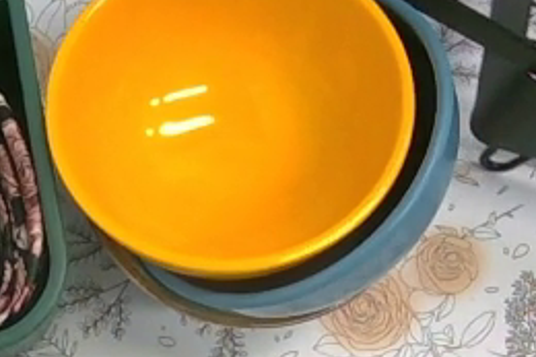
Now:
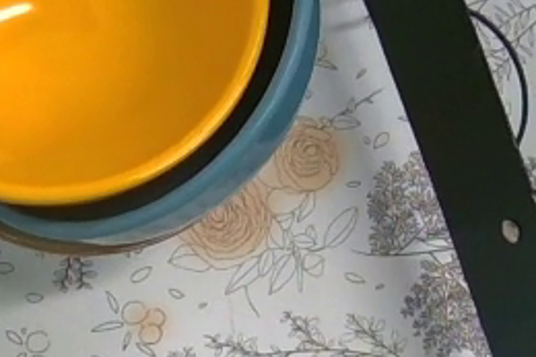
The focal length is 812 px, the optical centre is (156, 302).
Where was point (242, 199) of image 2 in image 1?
[383, 295]
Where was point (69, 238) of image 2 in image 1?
[226, 308]
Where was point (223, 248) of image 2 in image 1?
[364, 340]
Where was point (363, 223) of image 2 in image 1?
[501, 327]
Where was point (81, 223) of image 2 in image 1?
[238, 295]
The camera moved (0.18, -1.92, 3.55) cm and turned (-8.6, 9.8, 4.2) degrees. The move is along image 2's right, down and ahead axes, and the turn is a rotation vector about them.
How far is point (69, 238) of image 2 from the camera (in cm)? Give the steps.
Match in image 1: (226, 308)
Lens distortion: small
Corrected for the turn = (226, 308) rotated by (8.6, -9.8, -4.2) degrees = (82, 185)
Shift in y = 185 - 238 = -53 px
Pixels from centre = 185 - 302 = -117 px
Depth = (focal length × move down - pixels from centre × move ahead) / shift = (812 × (-1.92) - (-117) × 3.55) / (-53) = (-1559.04 - (-415.35)) / (-53) = -1143.69 / (-53) = 21.6 cm
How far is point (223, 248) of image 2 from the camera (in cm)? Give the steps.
Match in image 1: (364, 340)
Lens distortion: small
Corrected for the turn = (364, 340) rotated by (8.6, -9.8, -4.2) degrees = (219, 208)
Shift in y = 208 - 248 = -40 px
Pixels from centre = 208 - 302 = -94 px
Depth = (focal length × move down - pixels from centre × move ahead) / shift = (812 × (-1.92) - (-94) × 3.55) / (-40) = (-1559.04 - (-333.7)) / (-40) = -1225.34 / (-40) = 30.6 cm
